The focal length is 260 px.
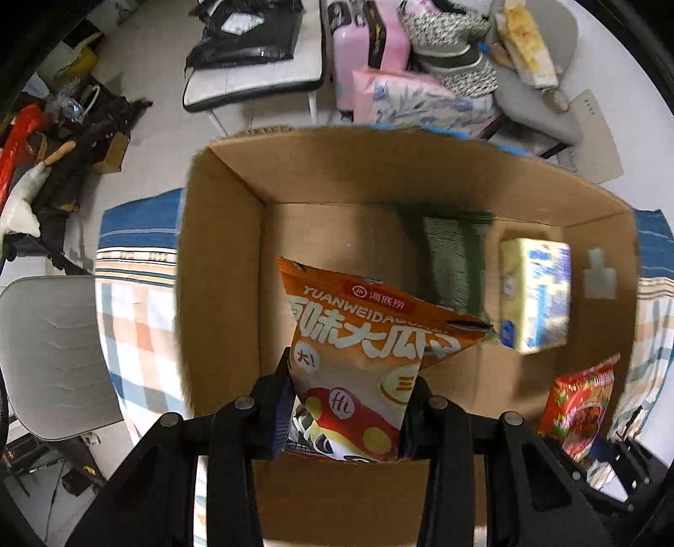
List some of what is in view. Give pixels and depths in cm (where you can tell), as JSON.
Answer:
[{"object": "orange snack bag", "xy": [362, 349], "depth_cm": 8.4}, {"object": "open cardboard box", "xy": [219, 261], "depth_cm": 14.0}, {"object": "grey chair", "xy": [46, 349]}]

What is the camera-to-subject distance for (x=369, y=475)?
18.3 centimetres

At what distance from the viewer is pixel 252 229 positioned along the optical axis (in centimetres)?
18.5

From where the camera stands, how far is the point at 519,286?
0.557 ft

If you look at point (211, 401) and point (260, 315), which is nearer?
point (211, 401)

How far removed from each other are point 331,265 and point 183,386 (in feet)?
0.464

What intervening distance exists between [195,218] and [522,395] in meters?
0.323

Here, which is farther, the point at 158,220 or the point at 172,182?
the point at 172,182

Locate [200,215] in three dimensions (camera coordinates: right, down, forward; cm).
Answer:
(-7.1, -3.6, 11.7)

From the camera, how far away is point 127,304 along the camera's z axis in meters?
0.210

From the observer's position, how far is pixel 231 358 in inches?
6.09

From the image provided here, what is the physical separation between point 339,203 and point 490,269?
0.480 ft

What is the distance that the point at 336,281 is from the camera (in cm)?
9.9

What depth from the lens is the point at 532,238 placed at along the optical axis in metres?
0.203

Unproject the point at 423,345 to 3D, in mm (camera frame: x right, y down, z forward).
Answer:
(29, 20, 82)

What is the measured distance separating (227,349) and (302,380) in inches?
3.25

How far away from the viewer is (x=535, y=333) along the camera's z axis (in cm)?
16.0
